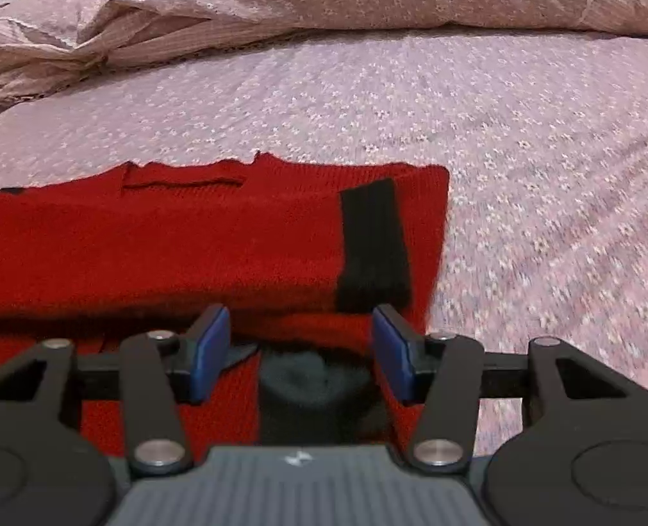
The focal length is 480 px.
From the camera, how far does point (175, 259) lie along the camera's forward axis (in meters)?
0.291

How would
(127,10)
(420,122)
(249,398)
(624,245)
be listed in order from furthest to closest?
(127,10) → (420,122) → (624,245) → (249,398)

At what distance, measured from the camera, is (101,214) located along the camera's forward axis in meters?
0.344

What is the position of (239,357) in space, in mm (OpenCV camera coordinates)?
(-46, 53, 260)

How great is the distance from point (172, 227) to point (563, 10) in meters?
0.613

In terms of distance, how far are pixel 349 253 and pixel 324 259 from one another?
1.5cm

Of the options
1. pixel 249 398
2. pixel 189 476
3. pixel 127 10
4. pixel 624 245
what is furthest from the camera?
pixel 127 10

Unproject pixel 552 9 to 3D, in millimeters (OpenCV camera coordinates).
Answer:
(338, -353, 559)

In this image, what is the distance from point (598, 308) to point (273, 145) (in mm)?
322

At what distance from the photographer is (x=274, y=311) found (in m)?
0.258

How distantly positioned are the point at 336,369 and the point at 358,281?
0.159 ft

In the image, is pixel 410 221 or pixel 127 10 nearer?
pixel 410 221

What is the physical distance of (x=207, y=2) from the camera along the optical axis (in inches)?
23.18

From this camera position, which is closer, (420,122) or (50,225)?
(50,225)

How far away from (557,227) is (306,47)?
1.507ft

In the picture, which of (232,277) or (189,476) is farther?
(232,277)

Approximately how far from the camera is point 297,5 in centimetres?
59.8

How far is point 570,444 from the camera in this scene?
0.058 m

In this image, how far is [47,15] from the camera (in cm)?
61.9

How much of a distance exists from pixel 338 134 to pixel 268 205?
0.522ft

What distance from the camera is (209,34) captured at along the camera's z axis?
623 millimetres

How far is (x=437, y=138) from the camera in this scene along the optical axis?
42.2cm

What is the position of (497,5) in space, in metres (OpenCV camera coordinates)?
(0.250, -0.353, 0.567)
